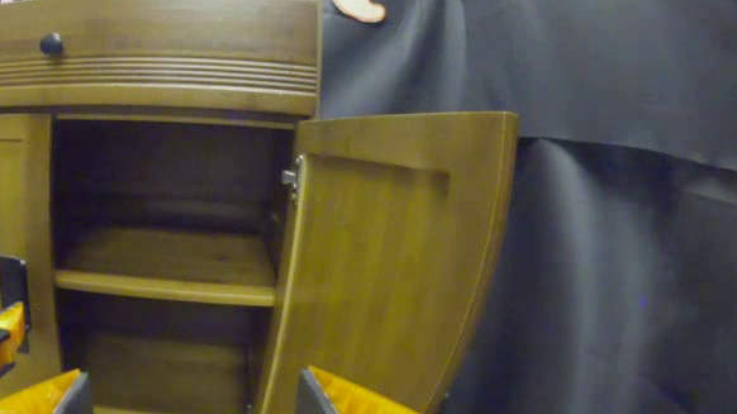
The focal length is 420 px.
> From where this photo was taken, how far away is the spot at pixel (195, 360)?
68.4 centimeters.
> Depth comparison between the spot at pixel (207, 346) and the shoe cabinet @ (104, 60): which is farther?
The spot at pixel (207, 346).
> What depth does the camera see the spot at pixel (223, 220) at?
77.2 centimeters.
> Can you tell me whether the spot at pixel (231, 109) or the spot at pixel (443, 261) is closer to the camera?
The spot at pixel (443, 261).
